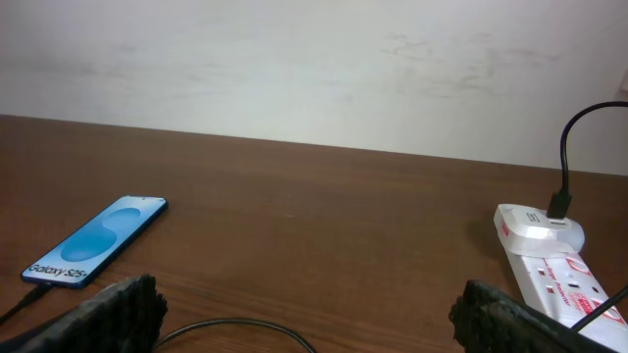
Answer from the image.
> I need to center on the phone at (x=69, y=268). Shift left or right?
left
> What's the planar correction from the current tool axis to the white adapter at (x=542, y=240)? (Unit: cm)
23.3 cm right; 12.1 cm down
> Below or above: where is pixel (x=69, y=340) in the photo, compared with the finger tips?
below
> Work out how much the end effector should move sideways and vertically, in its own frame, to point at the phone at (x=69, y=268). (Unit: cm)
25.7 cm left; 15.6 cm down
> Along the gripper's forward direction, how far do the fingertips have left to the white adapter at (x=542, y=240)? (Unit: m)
around 0.193 m
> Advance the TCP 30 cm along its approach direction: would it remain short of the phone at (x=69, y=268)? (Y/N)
N
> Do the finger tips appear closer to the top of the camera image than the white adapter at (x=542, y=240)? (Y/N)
N
